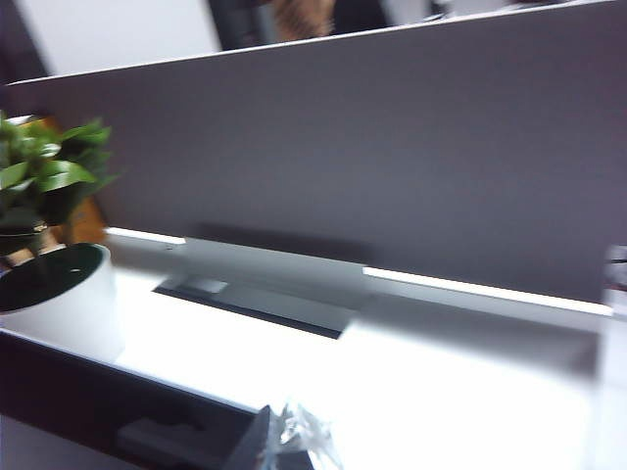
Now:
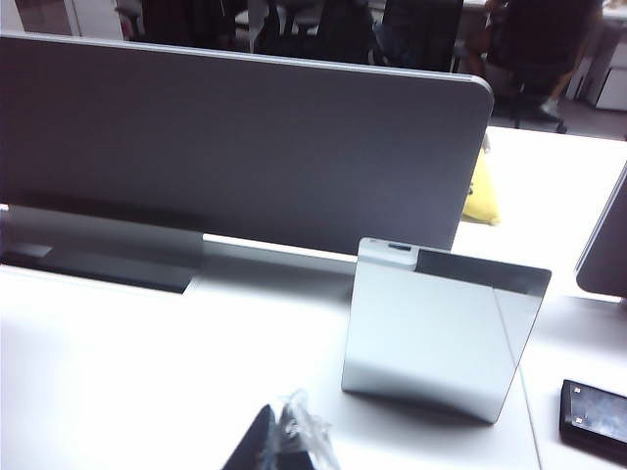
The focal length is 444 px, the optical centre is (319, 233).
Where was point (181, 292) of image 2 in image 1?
[337, 337]
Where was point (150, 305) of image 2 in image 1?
[302, 349]
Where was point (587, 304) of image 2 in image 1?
out of view
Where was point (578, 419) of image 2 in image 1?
out of view
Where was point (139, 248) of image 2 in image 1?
[300, 283]
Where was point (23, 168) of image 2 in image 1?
[198, 201]
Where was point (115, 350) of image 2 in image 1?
[256, 401]
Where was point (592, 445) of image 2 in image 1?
out of view
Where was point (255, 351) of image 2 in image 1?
[430, 428]
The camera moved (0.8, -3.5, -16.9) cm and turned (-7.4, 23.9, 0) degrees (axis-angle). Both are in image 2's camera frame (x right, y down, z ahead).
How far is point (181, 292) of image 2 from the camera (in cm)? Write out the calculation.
In image 1: (337, 337)
Lens distortion: small
With the camera's turn undone = (337, 337) rotated by (7.4, -23.9, 0) degrees = (145, 283)
Disparity in x = 145 − 181 = -36 px
Pixels from centre = 145 − 319 = -174 px
Depth = (focal length × move right − pixels from centre × move ahead) / disparity = (444 × 0.8 − (-174) × (-16.9)) / (-36) = (355.2 − 2940.6) / (-36) = -2585.4 / (-36) = 71.8 cm
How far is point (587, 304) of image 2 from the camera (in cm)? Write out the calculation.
In image 1: out of view, so can't triangulate
Depth by eye ≈ 75.8 cm
